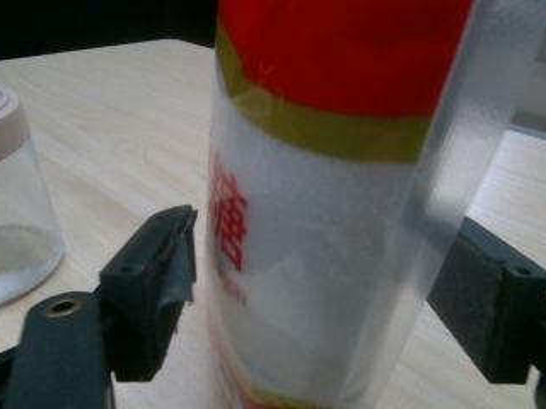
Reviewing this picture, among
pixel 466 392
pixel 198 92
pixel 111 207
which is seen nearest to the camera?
pixel 466 392

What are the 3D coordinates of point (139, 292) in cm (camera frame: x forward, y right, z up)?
(6.7, -2.4, -1.6)

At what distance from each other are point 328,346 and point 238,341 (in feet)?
0.063

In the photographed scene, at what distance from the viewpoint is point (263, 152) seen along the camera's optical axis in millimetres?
68

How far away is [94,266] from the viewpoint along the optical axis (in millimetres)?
217

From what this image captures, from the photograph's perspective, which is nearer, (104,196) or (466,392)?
(466,392)

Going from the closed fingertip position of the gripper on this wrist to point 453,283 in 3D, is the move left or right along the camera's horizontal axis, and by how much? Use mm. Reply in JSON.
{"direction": "right", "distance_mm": 34}

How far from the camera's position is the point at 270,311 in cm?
7.1

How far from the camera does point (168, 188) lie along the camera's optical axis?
287 mm

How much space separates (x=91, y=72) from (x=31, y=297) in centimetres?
39.8

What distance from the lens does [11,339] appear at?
175mm

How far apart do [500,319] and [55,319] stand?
0.081 meters

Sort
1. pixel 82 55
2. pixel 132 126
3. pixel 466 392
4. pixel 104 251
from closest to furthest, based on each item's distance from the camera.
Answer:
pixel 466 392 → pixel 104 251 → pixel 132 126 → pixel 82 55

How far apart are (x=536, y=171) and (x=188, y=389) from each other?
349 millimetres

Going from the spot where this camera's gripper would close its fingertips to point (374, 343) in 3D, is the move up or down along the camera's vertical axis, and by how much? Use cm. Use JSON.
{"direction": "down", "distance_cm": 2.2}

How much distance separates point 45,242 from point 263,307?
6.82 inches

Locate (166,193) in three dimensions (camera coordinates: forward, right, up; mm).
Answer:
(281, -81, 8)

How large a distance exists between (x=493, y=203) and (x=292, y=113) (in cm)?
28.9

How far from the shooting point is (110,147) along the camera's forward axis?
0.337 metres

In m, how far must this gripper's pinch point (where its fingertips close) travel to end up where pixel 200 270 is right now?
0.122

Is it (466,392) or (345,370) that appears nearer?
(345,370)

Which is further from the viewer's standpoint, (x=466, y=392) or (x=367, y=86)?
(x=466, y=392)

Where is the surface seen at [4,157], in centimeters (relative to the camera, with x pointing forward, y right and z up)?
(16.1, -11.8, 2.1)

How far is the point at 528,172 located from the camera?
0.337 m

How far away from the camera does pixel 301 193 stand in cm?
6.6

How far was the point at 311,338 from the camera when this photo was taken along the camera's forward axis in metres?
0.071

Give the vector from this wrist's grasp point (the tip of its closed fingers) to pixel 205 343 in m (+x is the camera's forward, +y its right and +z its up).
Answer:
(0.068, -0.041, -0.060)
